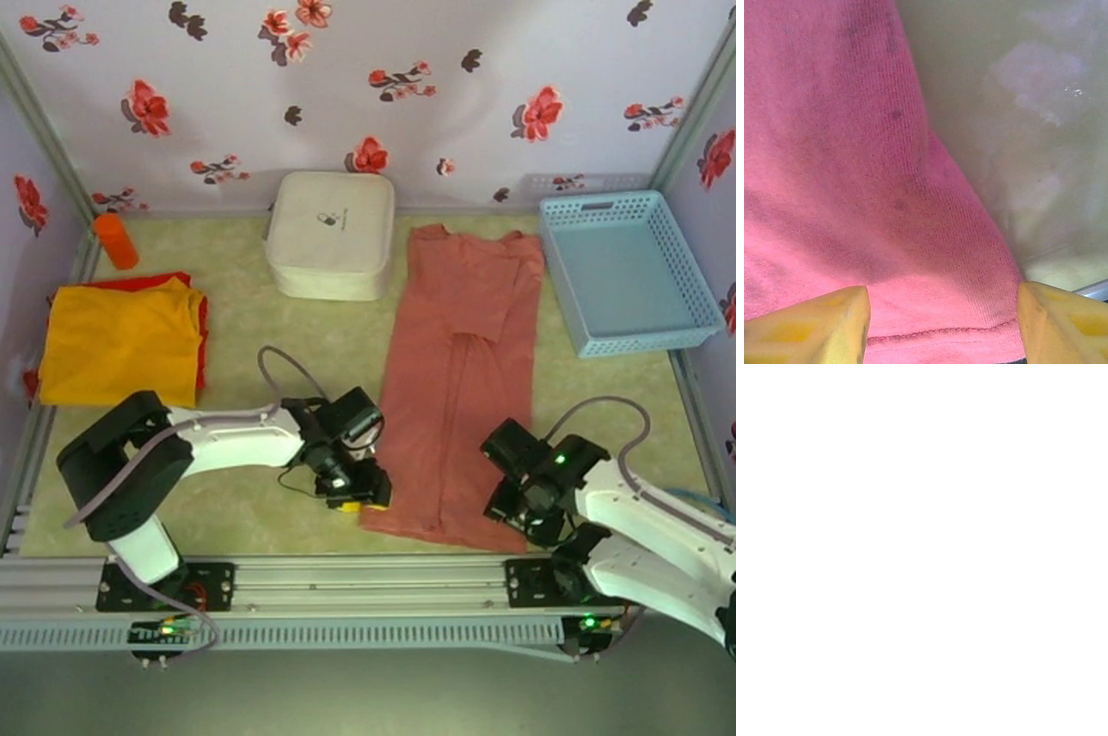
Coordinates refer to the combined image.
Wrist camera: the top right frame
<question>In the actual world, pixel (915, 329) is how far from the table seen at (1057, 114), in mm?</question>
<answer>93 millimetres</answer>
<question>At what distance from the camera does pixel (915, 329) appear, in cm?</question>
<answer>11.4 centimetres</answer>
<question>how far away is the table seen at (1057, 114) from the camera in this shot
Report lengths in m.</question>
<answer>0.079 metres</answer>
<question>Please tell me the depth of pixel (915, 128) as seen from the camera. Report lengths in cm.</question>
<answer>8.1 centimetres</answer>
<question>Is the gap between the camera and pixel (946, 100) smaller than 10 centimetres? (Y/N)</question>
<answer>Y</answer>
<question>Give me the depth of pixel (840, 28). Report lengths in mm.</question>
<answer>73 millimetres</answer>
